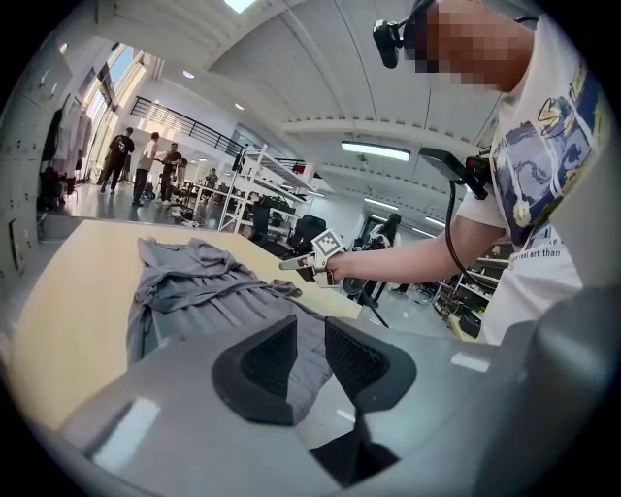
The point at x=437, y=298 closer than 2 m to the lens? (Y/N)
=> N
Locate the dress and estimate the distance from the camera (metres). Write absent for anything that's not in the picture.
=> x=193, y=282, 0.35 m
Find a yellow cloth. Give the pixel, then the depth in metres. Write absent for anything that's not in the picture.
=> absent
